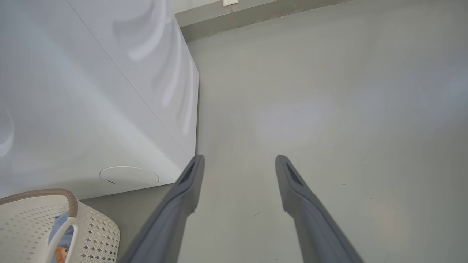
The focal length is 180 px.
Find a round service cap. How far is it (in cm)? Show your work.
Pixel: (129, 177)
Endpoints: (101, 171), (156, 183)
Span in the image = √((156 − 101)² + (183 − 171)²) = 56 px
Physical span ≈ 10.5 cm
Distance = focal length × physical span ÷ span in the image = 180 × 10.5 ÷ 56 = 33.8 cm
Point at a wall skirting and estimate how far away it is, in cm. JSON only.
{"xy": [256, 14], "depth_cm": 76.6}
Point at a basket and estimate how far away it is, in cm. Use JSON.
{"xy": [95, 233], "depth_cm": 29.7}
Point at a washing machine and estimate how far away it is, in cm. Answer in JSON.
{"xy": [91, 91], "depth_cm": 19.0}
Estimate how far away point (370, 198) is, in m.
0.30
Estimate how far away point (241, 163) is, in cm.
40.3
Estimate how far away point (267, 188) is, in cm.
35.7
